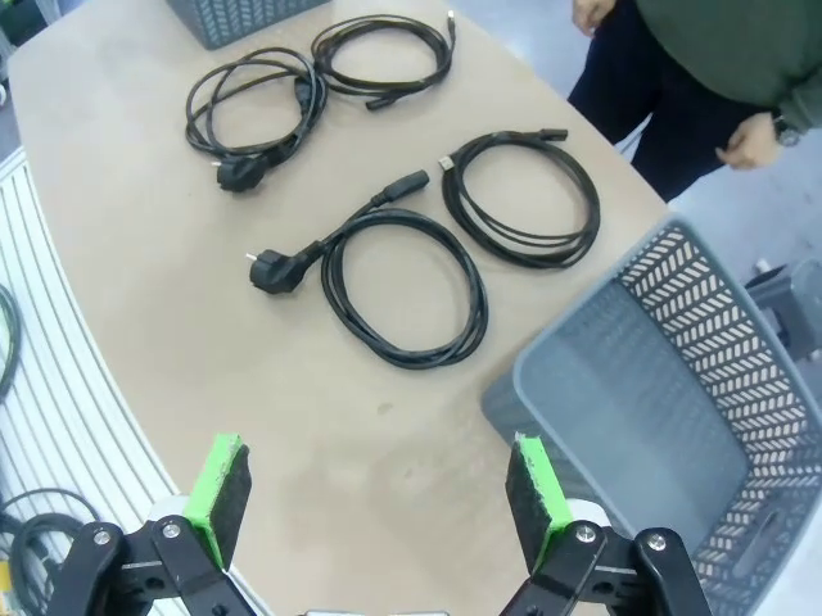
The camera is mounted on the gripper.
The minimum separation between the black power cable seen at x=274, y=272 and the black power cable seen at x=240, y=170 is 0.07 m.
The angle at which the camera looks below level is 71 degrees.
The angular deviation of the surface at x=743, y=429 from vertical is 3 degrees.
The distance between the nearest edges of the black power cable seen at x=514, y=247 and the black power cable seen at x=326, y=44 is 0.08 m.
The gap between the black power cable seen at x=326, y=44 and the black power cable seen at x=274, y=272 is 0.10 m.
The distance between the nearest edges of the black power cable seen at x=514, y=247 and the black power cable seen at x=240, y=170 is 0.14 m.
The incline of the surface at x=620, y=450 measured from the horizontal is 0 degrees.
